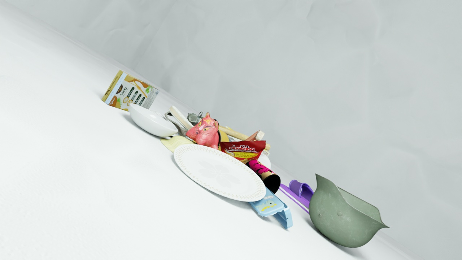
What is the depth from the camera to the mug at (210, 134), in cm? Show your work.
Edges: (193, 126), (221, 149)
Physical size across the line of sight ≈ 12.1 cm
Size in the image = √((221 − 193)² + (149 − 126)²) = 36 px
Focal length ≈ 330 px
Depth = focal length × physical size / size in the image = 330 × 12.1 / 36 = 110.9 cm
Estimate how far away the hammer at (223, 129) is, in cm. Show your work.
Edges: (205, 114), (246, 139)
Physical size across the line of sight ≈ 17.6 cm
Size in the image = √((246 − 205)² + (139 − 114)²) = 48 px
Depth = focal length × physical size / size in the image = 330 × 17.6 / 48 = 121.0 cm
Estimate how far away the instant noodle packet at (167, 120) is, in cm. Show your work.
Edges: (158, 112), (167, 138)
Physical size across the line of sight ≈ 9.0 cm
Size in the image = √((167 − 158)² + (138 − 112)²) = 28 px
Depth = focal length × physical size / size in the image = 330 × 9.0 / 28 = 106.1 cm
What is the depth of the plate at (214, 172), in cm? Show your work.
Edges: (174, 150), (265, 195)
Physical size across the line of sight ≈ 24.6 cm
Size in the image = √((265 − 174)² + (195 − 150)²) = 102 px
Depth = focal length × physical size / size in the image = 330 × 24.6 / 102 = 79.6 cm
